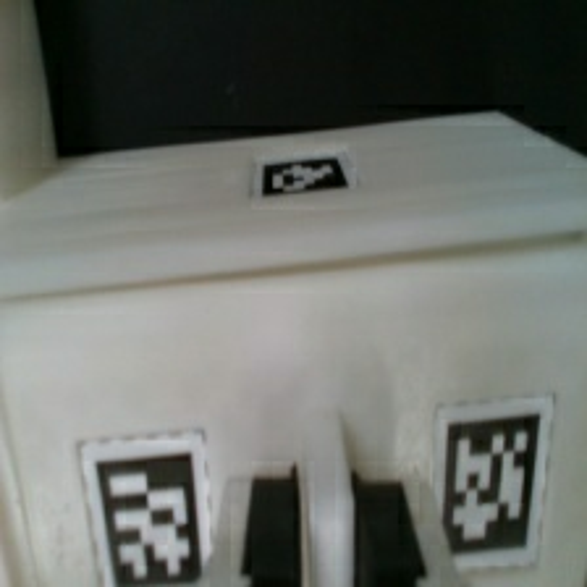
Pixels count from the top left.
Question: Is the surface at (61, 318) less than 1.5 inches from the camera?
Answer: no

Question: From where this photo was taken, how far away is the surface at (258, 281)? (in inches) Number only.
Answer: 3.1

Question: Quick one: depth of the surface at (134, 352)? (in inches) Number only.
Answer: 3.2

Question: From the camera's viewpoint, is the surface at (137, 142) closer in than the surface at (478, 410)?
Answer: no

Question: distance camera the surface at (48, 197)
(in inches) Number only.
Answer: 3.3

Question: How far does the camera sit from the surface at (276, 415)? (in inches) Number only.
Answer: 3.3

